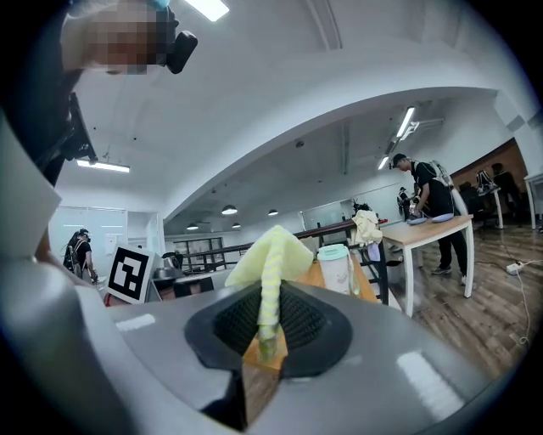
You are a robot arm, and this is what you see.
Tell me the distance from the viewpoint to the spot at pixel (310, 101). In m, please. ~1.182 m
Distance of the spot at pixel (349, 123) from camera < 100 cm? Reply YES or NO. NO
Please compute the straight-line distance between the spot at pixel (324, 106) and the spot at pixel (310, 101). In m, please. ~0.213 m
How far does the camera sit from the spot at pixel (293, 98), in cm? ~131.2 cm
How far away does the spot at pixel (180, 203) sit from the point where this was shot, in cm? ~257.8 cm
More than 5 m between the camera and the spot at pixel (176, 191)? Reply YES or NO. NO
